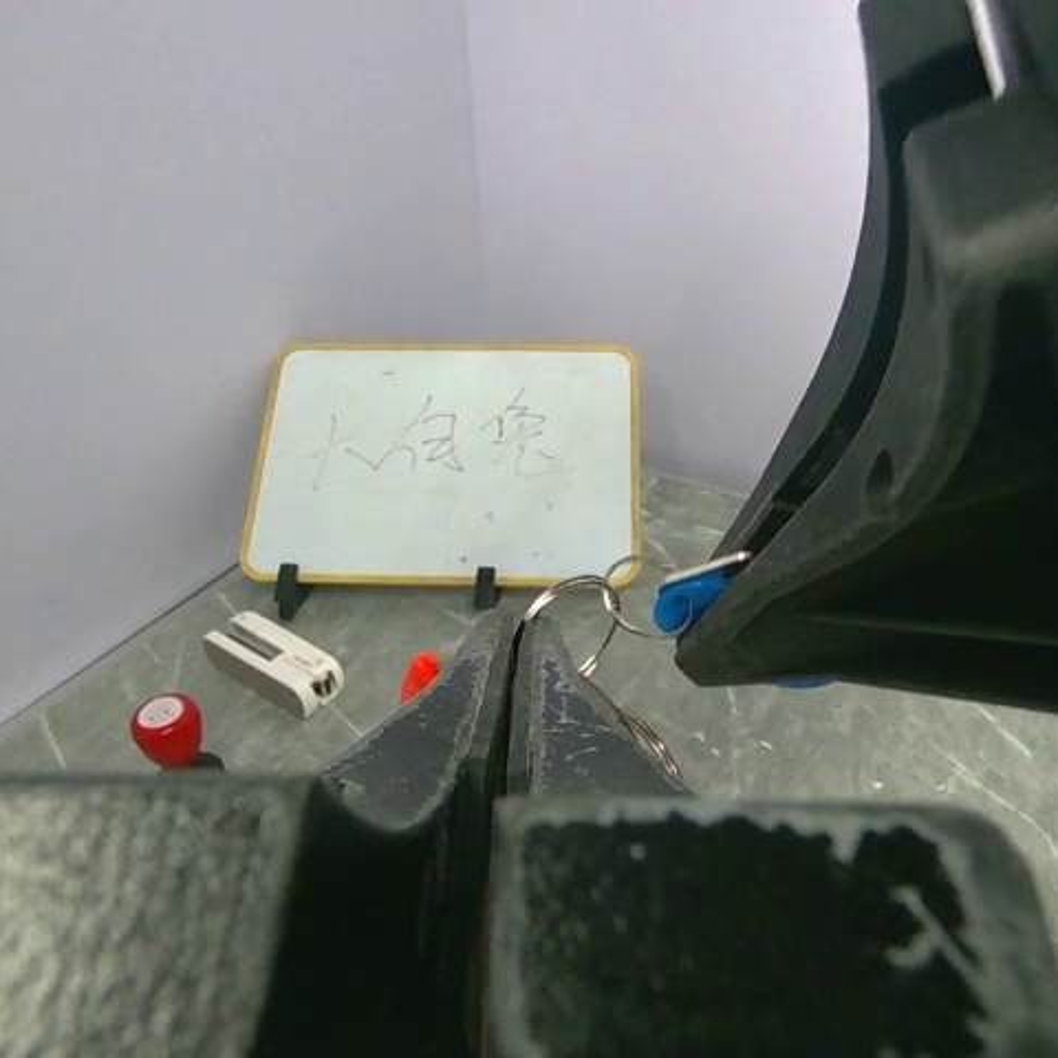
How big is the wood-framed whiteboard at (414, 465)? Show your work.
Actual span: about 29.8 cm
Opposite edges: (256, 465), (638, 465)
Apparent span = 638 - 256 = 382 px
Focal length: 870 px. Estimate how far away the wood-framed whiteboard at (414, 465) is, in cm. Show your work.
Depth = focal length * actual span / apparent span = 870 * 29.8 / 382 = 67.9 cm
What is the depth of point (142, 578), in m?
0.66
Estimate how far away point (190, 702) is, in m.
0.47
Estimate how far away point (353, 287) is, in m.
0.75
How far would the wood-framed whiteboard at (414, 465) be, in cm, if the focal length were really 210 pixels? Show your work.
Depth = focal length * actual span / apparent span = 210 * 29.8 / 382 = 16.4 cm
